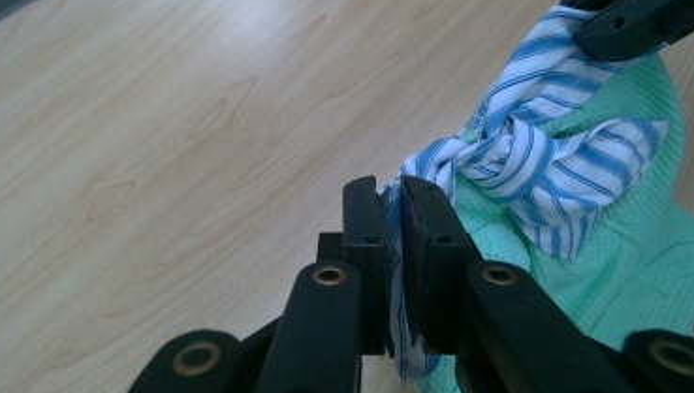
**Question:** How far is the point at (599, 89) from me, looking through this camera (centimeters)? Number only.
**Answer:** 12.3

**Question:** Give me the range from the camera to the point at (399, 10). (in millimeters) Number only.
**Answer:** 287

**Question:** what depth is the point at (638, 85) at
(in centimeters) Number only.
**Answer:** 13.3

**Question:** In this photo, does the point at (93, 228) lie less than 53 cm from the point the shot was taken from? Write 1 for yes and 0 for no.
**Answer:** 1

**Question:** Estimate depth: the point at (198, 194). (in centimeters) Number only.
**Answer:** 22.8

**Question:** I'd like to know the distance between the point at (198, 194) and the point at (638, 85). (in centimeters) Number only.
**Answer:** 20.6

